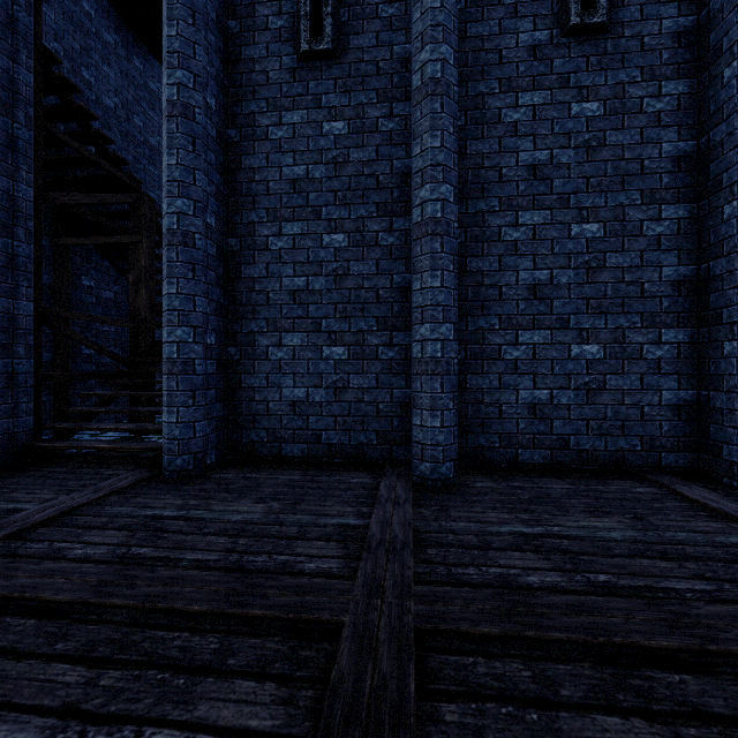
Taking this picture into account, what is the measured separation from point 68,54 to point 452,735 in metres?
11.9

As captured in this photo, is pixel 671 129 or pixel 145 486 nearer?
pixel 145 486

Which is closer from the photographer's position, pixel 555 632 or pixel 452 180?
pixel 555 632

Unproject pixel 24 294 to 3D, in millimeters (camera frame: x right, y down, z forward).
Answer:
(-4464, -965, 4785)

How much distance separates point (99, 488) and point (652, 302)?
657 cm

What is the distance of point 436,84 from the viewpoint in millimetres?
3963

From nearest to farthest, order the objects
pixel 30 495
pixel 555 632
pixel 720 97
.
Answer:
pixel 555 632 < pixel 30 495 < pixel 720 97

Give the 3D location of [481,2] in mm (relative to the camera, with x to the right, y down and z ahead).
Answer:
(1435, -4674, 4711)

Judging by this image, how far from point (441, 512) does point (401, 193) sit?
3905 mm

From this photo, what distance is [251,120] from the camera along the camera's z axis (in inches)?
199

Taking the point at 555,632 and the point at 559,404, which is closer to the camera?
the point at 555,632

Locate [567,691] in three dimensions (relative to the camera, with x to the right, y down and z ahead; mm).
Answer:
(776, 1257, 1439)

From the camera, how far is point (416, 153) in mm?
4102

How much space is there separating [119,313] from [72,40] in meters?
5.63

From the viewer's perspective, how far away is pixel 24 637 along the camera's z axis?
1730mm

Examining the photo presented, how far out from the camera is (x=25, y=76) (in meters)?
4.80

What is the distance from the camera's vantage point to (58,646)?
1673 millimetres

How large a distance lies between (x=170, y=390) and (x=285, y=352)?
1.46 metres

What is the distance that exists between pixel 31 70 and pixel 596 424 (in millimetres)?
8610

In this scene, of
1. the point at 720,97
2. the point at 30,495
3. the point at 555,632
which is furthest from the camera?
the point at 720,97

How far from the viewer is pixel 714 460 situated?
166 inches

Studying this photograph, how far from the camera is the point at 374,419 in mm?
4867

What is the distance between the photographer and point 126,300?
9.16m
